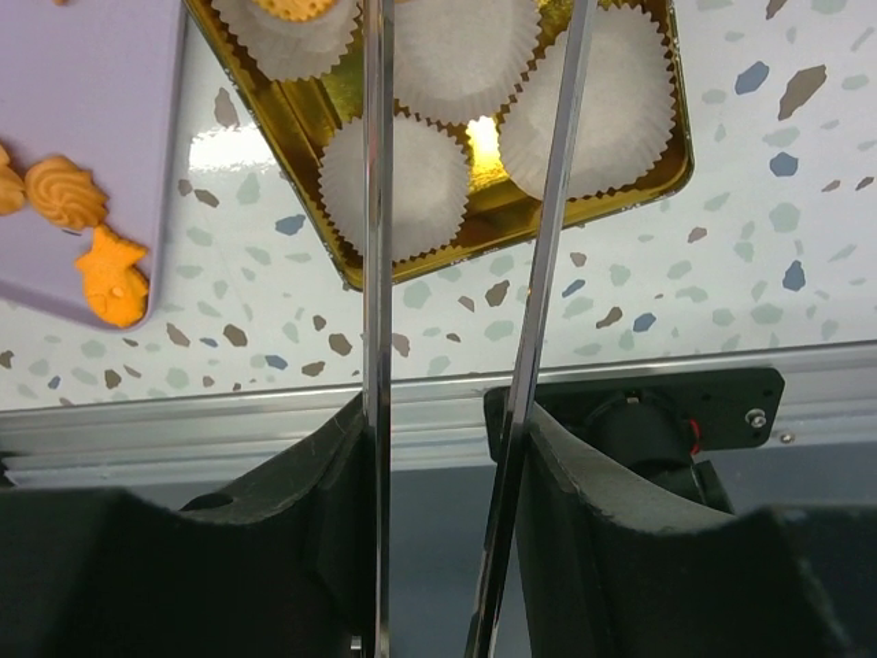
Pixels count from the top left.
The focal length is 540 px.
the fingertips are the origin. camera axes are x right, y down, z forward. where is the fish cookie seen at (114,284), in cm?
(-19.8, -4.9, 16.8)
